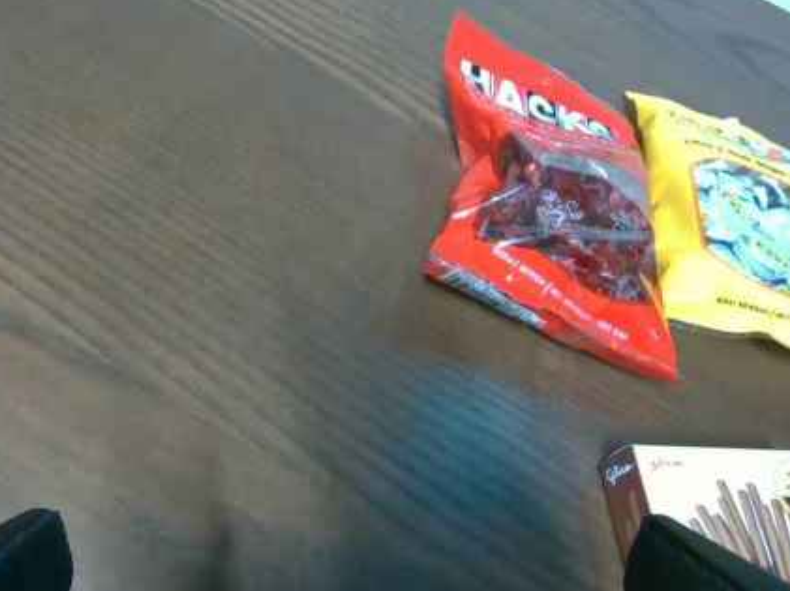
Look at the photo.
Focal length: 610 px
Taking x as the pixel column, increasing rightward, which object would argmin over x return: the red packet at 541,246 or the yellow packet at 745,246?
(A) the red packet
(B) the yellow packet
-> A
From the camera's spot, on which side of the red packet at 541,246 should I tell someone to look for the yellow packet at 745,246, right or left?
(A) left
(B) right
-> B
